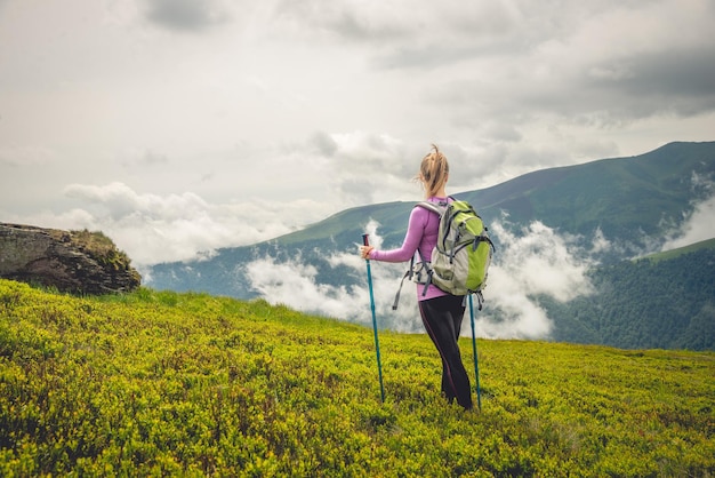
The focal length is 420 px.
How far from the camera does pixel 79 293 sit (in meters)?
15.8

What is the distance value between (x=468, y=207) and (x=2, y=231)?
55.8 ft

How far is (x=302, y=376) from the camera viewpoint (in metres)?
8.83

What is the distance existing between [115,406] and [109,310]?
8187mm

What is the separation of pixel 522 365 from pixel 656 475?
42.5 ft

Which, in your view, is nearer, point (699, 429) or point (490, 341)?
point (699, 429)

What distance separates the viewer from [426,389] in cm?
938

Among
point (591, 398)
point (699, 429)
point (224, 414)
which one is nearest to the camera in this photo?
point (224, 414)

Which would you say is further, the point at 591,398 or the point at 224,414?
the point at 591,398

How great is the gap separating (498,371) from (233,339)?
975cm

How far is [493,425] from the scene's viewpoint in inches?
295

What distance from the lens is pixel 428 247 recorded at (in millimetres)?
7586

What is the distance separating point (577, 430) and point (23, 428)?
9063 mm

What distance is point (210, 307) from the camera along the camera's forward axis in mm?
19047

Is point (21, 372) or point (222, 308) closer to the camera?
point (21, 372)

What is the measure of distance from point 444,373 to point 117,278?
14.7m

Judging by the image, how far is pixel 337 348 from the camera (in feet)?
46.1

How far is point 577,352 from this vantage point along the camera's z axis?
3631cm

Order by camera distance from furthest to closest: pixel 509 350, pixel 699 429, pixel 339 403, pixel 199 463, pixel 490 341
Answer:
1. pixel 490 341
2. pixel 509 350
3. pixel 699 429
4. pixel 339 403
5. pixel 199 463

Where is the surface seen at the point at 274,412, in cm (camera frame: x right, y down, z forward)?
(-130, 272, 669)

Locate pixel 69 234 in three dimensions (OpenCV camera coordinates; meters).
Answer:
(-11.53, -0.16, 16.98)

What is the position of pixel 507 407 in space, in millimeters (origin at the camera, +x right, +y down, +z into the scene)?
(3446, 3865, 9750)

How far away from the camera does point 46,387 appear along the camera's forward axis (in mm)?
6145
